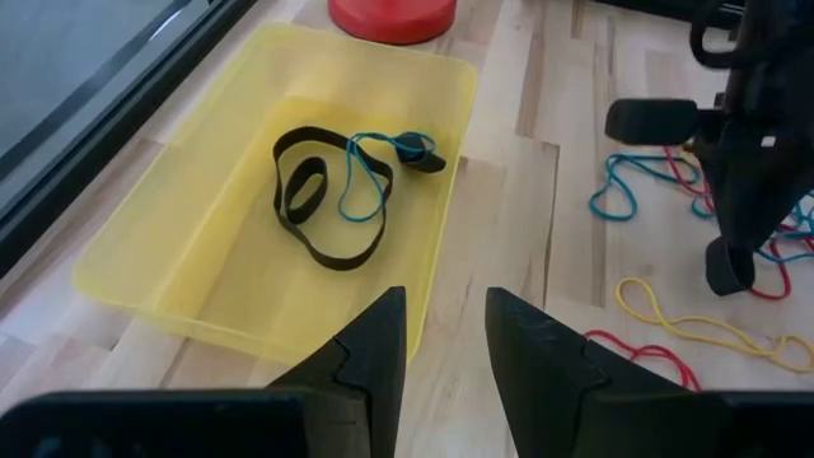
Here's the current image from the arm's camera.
Q1. Where does the shallow translucent yellow plastic bin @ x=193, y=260 sit, left or right, with respect to the gripper?
A1. That's left.

Q2. How far should I advance the hand so its fingertips are level with the shallow translucent yellow plastic bin?
A2. 0.170 m ahead.

